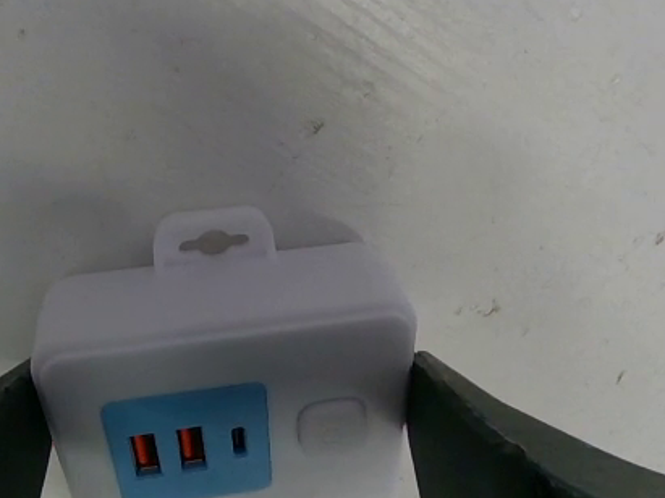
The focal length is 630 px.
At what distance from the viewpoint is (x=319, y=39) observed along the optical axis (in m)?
0.13

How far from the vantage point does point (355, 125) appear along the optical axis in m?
0.14

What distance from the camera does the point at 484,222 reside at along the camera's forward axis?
16.1 cm

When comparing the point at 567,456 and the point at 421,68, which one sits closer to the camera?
the point at 567,456

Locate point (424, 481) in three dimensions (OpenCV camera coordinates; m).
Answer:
(0.019, 0.049, 0.134)

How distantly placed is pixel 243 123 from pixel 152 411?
2.44 inches

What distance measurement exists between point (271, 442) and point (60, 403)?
4.5cm

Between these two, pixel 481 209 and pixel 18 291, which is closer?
pixel 18 291

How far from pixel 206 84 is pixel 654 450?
0.20 metres

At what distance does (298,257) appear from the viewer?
142mm

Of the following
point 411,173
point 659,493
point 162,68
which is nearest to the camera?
point 659,493

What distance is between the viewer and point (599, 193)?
166mm

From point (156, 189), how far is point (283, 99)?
0.03m

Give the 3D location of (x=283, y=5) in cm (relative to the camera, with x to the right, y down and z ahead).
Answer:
(-1.0, -4.7, 12.3)

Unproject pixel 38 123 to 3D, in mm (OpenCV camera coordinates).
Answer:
(-59, -25, 121)

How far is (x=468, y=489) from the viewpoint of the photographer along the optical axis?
0.11 m

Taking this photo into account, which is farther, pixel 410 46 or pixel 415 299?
pixel 415 299

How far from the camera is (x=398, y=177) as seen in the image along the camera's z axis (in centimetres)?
14.8

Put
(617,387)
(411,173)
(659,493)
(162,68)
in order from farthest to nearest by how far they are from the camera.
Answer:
(617,387), (411,173), (162,68), (659,493)

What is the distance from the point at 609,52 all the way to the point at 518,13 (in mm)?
25

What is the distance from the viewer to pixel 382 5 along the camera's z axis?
128mm

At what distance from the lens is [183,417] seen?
12.6 cm

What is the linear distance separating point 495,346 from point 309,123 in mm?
89
